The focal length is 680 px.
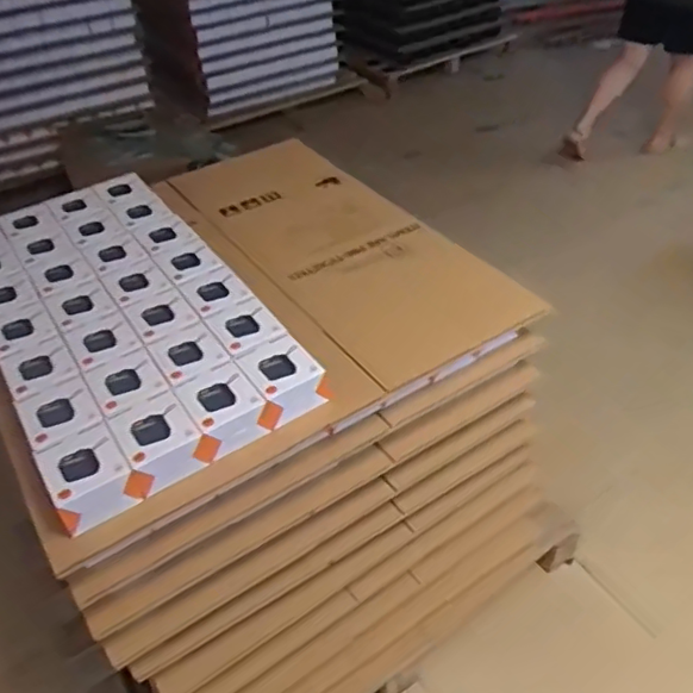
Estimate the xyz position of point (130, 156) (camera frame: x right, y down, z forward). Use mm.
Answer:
(-833, -732, 2622)

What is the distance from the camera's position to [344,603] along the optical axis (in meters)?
1.20

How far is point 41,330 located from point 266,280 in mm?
427

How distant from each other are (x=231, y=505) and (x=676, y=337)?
1.56 metres

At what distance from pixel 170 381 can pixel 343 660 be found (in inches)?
25.53

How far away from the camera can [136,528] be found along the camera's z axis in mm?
879

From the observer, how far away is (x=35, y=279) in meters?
1.15

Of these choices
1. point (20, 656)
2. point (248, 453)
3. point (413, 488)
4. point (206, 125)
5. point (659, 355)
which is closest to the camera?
point (248, 453)

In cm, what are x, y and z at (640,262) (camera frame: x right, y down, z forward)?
(96.9, -27.7, 224.8)

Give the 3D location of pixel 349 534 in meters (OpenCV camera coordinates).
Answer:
(0.005, 0.312, 1.131)

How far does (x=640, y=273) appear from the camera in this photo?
2.20 m

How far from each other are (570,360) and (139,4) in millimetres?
2045

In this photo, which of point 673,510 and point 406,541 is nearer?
point 406,541

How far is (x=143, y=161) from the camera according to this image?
105.29 inches

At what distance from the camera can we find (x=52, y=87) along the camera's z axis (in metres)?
2.59

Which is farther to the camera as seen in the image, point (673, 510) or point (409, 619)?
point (673, 510)

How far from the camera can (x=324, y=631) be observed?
1192 millimetres

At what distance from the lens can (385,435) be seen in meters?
1.07

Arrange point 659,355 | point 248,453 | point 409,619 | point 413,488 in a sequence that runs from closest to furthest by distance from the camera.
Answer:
point 248,453 < point 413,488 < point 409,619 < point 659,355

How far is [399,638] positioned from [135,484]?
0.71 metres

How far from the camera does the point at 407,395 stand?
106.7cm

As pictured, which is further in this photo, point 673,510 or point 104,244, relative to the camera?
point 673,510

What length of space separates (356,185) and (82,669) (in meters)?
1.14
